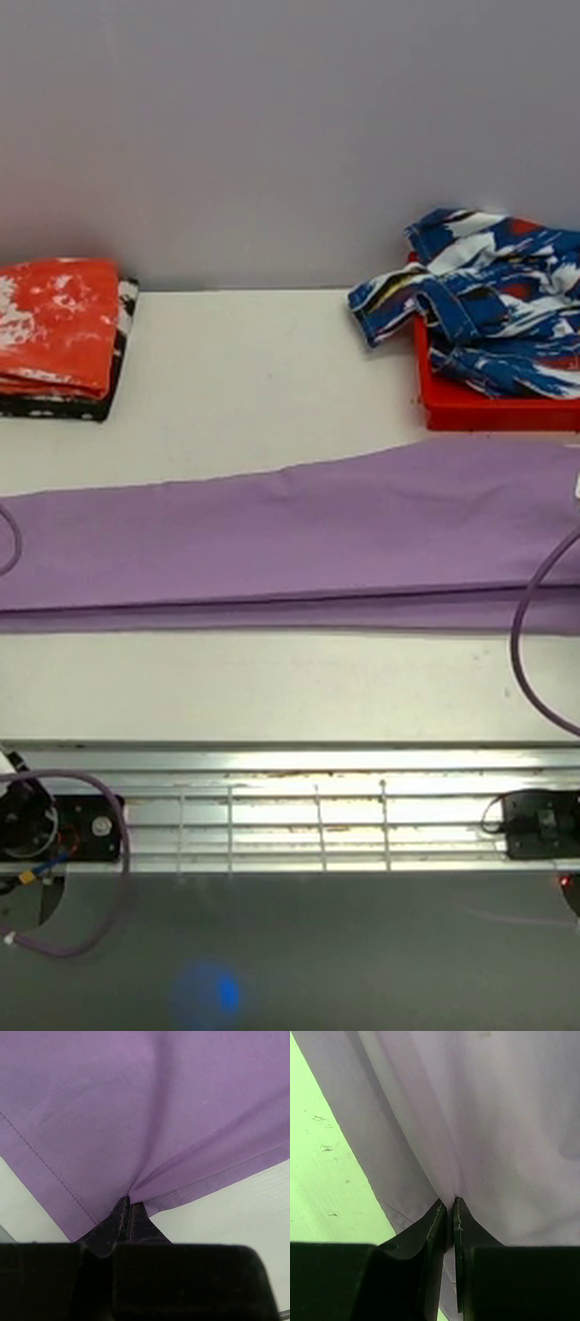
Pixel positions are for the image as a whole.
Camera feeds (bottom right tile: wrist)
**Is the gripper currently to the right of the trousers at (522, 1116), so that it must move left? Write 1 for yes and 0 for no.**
0

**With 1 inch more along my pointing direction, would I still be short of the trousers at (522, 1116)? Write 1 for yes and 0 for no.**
1

